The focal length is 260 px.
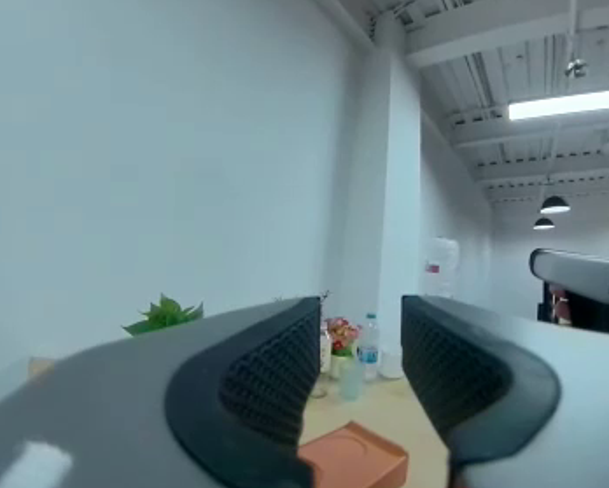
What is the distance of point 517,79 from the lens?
5.654 ft

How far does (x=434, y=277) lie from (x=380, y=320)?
29.63 inches

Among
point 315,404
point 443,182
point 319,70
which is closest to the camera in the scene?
point 315,404

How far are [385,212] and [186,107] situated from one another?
1.067 m

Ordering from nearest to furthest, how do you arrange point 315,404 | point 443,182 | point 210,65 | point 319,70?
1. point 315,404
2. point 210,65
3. point 319,70
4. point 443,182

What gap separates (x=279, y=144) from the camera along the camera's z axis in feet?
3.745

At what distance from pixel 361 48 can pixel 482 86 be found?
1515 millimetres

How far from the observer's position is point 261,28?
96.6cm

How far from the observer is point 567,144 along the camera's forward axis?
8.321 ft

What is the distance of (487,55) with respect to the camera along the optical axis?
155.2 centimetres

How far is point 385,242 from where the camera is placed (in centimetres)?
138.8

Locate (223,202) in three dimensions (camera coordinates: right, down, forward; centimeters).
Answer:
(-31.1, -15.1, 100.4)

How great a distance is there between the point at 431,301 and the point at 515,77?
119.03 inches

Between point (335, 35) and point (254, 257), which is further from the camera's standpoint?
point (335, 35)

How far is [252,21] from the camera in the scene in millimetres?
930

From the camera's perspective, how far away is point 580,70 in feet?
3.066

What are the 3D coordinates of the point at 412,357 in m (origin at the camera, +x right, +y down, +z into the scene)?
(0.040, 0.047, 0.100)

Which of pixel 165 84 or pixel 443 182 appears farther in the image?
pixel 443 182

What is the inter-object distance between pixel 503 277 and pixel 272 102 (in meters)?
5.048

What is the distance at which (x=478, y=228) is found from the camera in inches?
148.41

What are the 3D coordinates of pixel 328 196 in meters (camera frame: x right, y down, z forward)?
(0.123, -0.250, 1.397)

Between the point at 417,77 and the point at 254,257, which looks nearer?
the point at 254,257

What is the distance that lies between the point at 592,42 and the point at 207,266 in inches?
120.35
